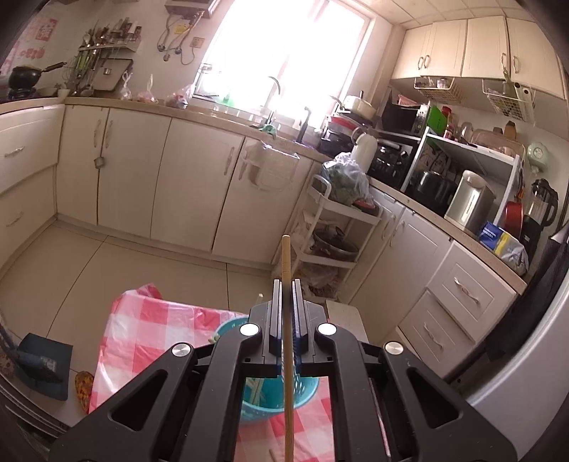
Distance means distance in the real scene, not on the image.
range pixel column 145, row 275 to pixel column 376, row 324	1.184 metres.
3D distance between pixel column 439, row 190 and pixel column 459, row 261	0.556 metres.
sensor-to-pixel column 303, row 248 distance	1.031 metres.
